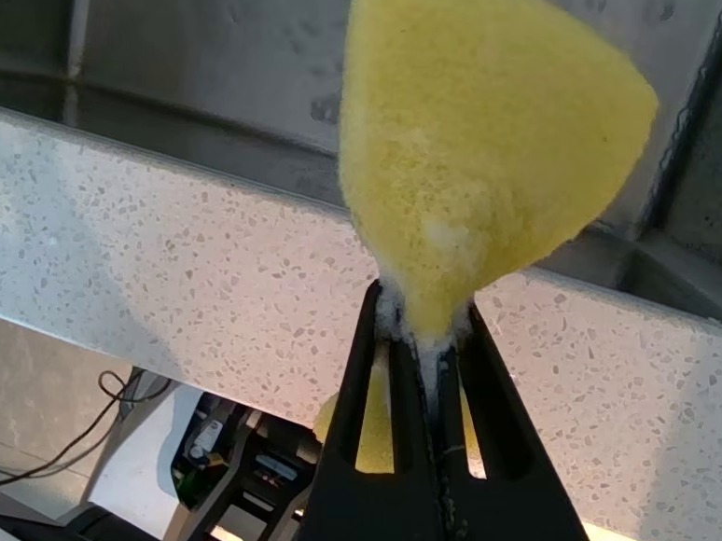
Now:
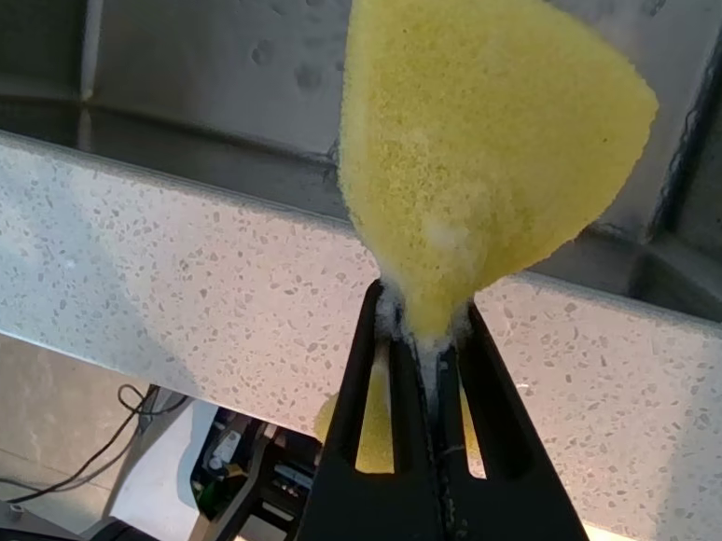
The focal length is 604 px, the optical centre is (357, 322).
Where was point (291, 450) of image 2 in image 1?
[273, 440]
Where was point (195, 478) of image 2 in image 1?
[175, 466]
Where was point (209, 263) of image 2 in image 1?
[195, 244]
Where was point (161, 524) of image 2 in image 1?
[140, 512]
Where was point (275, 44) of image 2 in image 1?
[268, 27]
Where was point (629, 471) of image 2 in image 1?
[612, 464]
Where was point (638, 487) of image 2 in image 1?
[621, 480]
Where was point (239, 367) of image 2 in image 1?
[223, 350]
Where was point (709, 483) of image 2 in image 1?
[691, 477]
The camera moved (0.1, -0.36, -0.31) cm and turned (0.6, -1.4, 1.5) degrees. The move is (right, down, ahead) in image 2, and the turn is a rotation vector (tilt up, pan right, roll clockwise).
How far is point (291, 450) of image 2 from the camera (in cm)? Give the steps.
Match in image 1: (273, 440)
Lens distortion: small
Corrected for the turn = (273, 440) rotated by (-0.6, 1.4, -1.5) degrees = (291, 448)
Shift in y = 448 - 450 = -2 px, too small to triangulate
Depth by eye ≈ 105.2 cm
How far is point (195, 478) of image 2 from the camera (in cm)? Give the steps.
Match in image 1: (175, 466)
Lens distortion: small
Corrected for the turn = (175, 466) rotated by (-0.6, 1.4, -1.5) degrees = (194, 476)
Shift in y = 476 - 478 = -2 px, too small to triangulate
Depth by eye ≈ 108.0 cm
